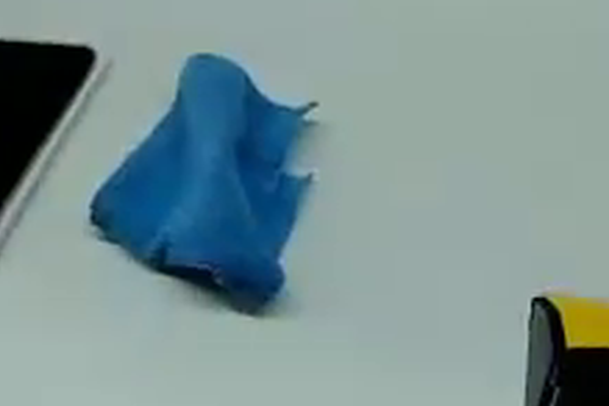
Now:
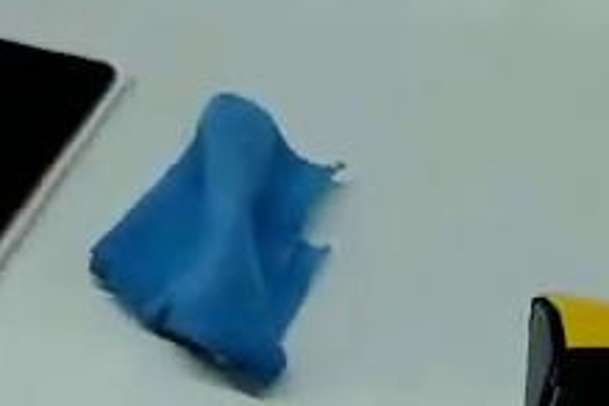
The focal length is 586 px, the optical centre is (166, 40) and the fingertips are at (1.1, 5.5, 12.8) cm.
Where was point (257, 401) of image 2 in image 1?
[258, 321]
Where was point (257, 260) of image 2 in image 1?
[244, 192]
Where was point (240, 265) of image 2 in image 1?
[229, 199]
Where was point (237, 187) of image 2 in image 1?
[219, 133]
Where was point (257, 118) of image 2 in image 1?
[231, 72]
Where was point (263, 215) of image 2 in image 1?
[245, 154]
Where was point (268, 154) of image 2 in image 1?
[243, 102]
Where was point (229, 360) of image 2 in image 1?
[228, 280]
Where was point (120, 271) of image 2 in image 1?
[119, 220]
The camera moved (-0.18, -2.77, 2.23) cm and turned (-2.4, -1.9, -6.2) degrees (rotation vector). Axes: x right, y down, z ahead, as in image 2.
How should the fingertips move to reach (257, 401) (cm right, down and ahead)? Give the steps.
Same point in image 1: (258, 321)
Lens distortion: too large to triangulate
Estimated depth ≈ 17.7 cm
Right of the camera ≈ 3.2 cm
Down from the camera ≈ 12.8 cm
Offset = (right, down, depth) − fingertips = (3.2, 12.8, 17.7) − (1.1, 5.5, 12.8) = (2.1, 7.3, 4.9) cm
Would closing now pinch that exact spot? no
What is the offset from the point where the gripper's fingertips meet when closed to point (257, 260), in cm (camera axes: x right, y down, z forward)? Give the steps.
Same point in image 1: (244, 192)
Lens distortion: too large to triangulate
Estimated depth ≈ 21.0 cm
Right of the camera ≈ 3.4 cm
Down from the camera ≈ 8.4 cm
Offset = (right, down, depth) − fingertips = (3.4, 8.4, 21.0) − (1.1, 5.5, 12.8) = (2.3, 2.9, 8.2) cm
Would closing now pinch that exact spot? no
